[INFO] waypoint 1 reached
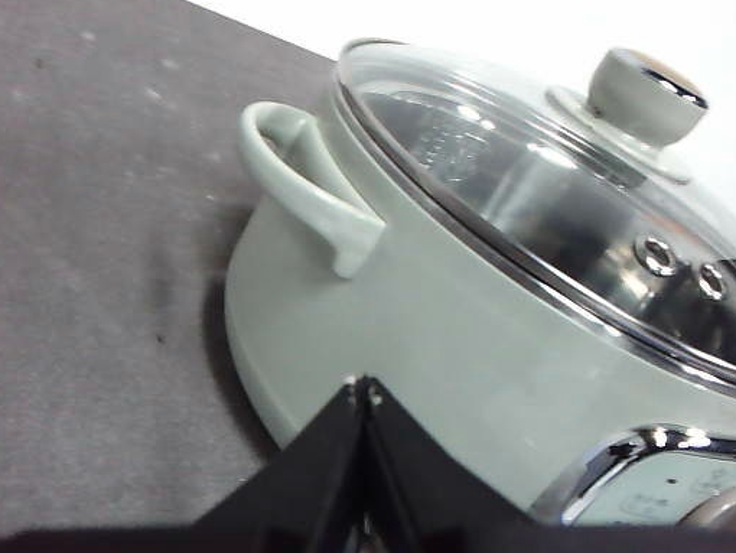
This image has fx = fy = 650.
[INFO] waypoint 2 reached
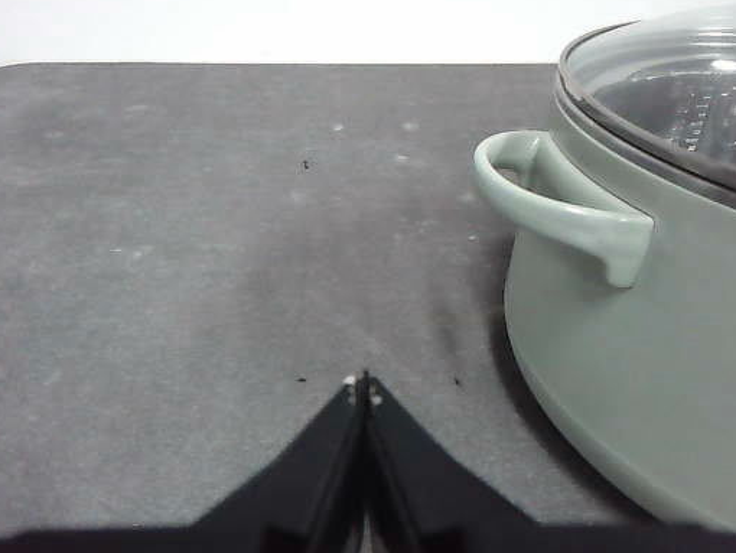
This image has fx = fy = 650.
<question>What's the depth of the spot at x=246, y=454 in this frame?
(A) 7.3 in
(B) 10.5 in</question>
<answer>(B)</answer>
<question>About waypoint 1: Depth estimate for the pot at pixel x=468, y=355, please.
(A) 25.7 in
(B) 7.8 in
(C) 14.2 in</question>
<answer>(B)</answer>
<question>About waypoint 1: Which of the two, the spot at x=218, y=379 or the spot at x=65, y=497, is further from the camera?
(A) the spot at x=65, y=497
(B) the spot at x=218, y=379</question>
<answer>(B)</answer>
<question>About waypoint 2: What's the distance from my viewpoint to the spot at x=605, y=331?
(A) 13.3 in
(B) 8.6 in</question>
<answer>(B)</answer>
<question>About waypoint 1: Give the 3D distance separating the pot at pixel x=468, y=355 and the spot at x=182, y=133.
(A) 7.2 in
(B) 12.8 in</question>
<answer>(B)</answer>
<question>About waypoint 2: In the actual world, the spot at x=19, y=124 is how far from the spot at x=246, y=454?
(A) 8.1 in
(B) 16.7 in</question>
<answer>(B)</answer>
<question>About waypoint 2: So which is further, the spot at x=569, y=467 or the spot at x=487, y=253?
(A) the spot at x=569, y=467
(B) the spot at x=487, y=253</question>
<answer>(B)</answer>
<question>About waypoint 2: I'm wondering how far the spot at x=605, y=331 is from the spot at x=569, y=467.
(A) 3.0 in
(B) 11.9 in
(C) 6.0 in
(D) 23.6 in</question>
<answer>(A)</answer>
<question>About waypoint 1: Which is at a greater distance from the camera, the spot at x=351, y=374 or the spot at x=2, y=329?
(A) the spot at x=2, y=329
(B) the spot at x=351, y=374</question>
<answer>(A)</answer>
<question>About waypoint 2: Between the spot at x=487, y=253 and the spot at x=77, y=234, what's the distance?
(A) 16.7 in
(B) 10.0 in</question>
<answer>(B)</answer>
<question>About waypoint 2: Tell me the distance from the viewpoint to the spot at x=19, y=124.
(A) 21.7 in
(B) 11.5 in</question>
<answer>(A)</answer>
